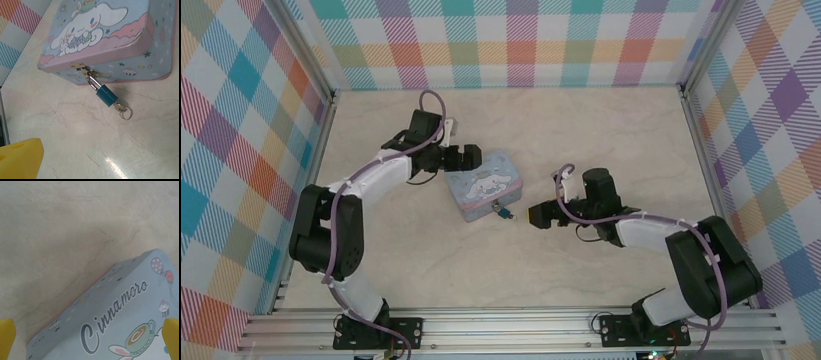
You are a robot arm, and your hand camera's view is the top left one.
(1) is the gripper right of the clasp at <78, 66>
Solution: yes
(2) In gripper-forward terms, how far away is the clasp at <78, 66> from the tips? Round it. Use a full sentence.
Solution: The remaining forward travel before the fingers are even with the clasp at <78, 66> is 10 cm.
